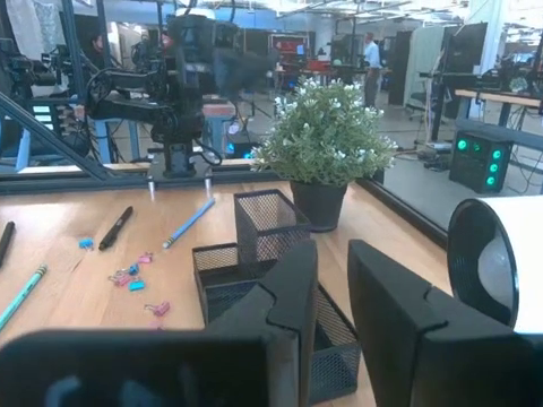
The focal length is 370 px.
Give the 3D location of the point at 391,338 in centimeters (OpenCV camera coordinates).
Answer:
(2.4, 2.6, 7.0)

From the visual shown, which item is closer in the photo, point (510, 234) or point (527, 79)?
point (510, 234)

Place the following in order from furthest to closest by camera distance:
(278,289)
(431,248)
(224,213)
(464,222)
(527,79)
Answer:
(527,79) > (224,213) > (431,248) > (464,222) > (278,289)

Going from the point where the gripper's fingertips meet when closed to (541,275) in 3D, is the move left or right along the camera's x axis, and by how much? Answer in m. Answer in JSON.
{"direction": "right", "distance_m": 0.145}

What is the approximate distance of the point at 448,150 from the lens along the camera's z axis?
3511 mm

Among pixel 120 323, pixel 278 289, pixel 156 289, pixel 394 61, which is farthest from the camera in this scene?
pixel 394 61

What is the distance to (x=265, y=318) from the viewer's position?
63mm

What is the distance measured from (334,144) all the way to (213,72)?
239mm

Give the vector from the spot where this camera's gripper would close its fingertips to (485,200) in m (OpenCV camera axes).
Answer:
(0.133, -0.021, 0.138)

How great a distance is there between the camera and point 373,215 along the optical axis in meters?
0.602

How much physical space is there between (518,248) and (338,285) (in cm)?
22.6

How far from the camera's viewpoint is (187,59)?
576 millimetres

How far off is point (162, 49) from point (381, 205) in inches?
18.27

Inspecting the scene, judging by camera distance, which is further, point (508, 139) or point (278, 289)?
point (508, 139)

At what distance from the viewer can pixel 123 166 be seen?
0.812m

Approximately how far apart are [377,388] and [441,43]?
13.613 ft

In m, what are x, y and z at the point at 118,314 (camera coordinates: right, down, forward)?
(-0.152, 0.111, 0.372)

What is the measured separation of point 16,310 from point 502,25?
154.43 inches

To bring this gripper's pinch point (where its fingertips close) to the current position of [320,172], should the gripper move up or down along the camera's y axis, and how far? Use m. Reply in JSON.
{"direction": "up", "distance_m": 0.059}

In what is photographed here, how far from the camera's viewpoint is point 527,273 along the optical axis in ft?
0.687

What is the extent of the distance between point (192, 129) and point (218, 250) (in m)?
0.347

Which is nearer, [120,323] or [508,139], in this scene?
[120,323]

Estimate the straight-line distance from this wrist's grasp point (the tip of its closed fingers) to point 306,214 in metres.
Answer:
0.428

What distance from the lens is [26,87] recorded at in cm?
226.0

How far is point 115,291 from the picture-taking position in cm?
40.9

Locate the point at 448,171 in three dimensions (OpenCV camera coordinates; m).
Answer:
(1.731, -0.315, 3.479)

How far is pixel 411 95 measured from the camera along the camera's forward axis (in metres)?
3.902
